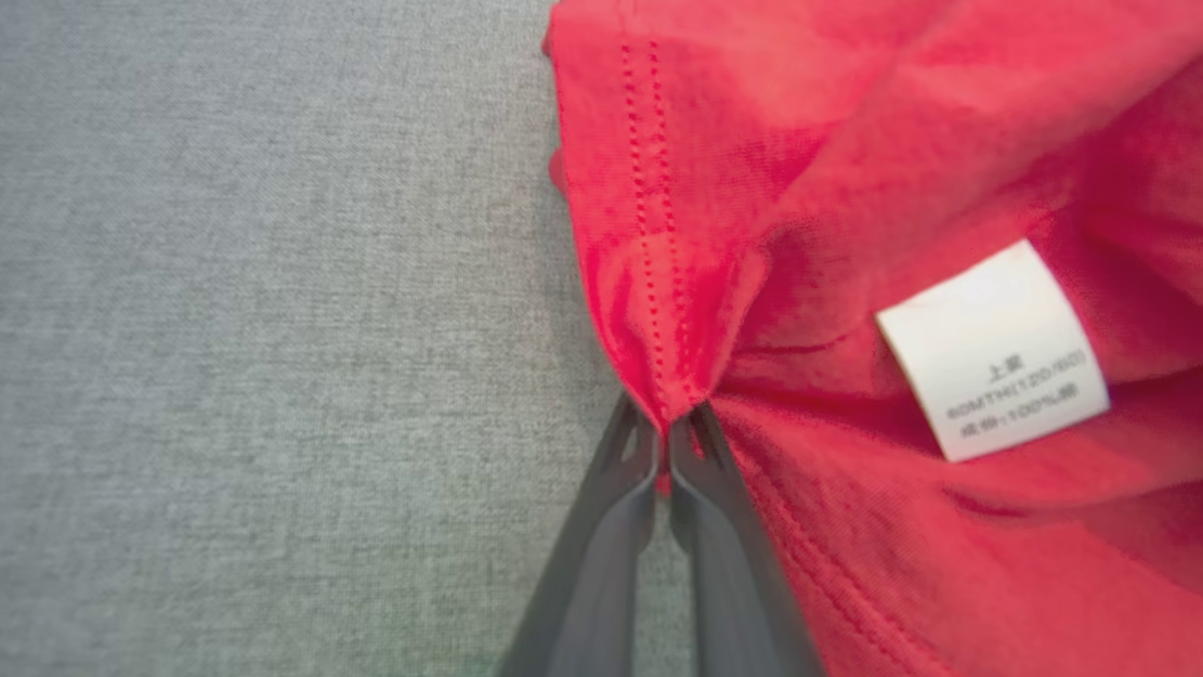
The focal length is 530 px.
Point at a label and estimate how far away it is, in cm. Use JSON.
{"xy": [985, 334], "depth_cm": 8.6}
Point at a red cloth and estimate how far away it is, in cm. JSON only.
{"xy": [1023, 85], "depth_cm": 7.6}
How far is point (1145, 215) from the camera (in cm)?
7.8
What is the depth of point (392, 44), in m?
0.148
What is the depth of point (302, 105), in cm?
13.1
